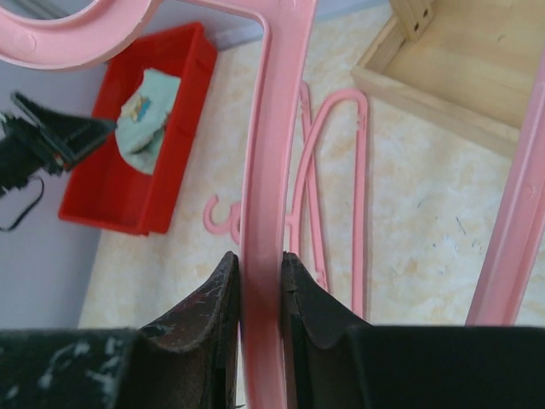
Give the 3D distance separating the spot at <73, 211> and the spot at <127, 263>.
=> 0.186 m
At what distance from the camera does the spot at <195, 238> appear?
=> 0.673 m
Distance, the spot at <195, 238> to the spot at <352, 117>?
=> 0.345 m
